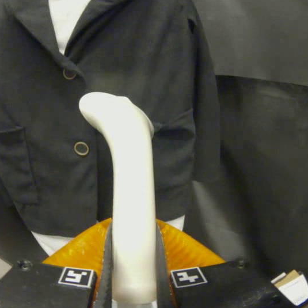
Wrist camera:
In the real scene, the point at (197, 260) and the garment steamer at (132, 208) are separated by 5.9 cm, point to point.
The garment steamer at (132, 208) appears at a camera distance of 11.9 cm.
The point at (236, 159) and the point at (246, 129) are 13.8 cm apart.
